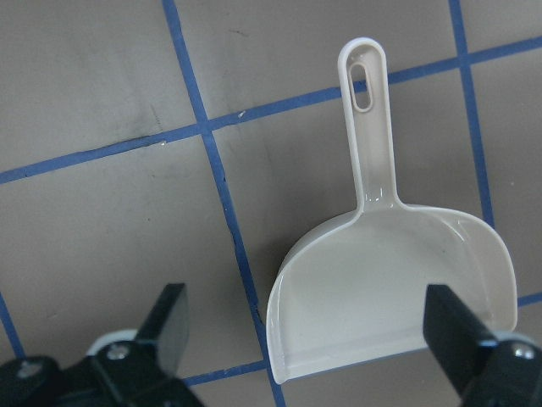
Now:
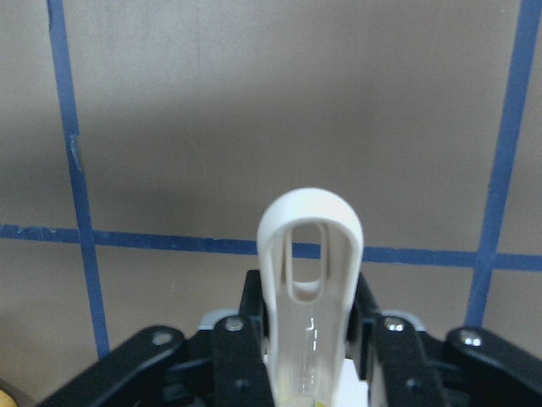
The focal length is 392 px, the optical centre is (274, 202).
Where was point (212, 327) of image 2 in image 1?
on the gripper
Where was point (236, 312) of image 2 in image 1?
on the gripper
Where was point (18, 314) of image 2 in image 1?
out of view
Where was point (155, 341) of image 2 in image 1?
on the gripper
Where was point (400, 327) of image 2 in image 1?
on the gripper
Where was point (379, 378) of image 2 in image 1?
on the gripper
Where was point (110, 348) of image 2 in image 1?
out of view
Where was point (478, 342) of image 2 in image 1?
on the gripper
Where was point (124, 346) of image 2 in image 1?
on the gripper
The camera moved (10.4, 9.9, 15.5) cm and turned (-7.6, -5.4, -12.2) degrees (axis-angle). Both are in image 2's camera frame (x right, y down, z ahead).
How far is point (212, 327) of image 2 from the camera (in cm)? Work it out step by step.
In image 1: it moves with the camera, so can't triangulate
Depth by eye ≈ 10.9 cm
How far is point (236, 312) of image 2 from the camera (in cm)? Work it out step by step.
In image 1: it moves with the camera, so can't triangulate
Depth by eye ≈ 11.5 cm
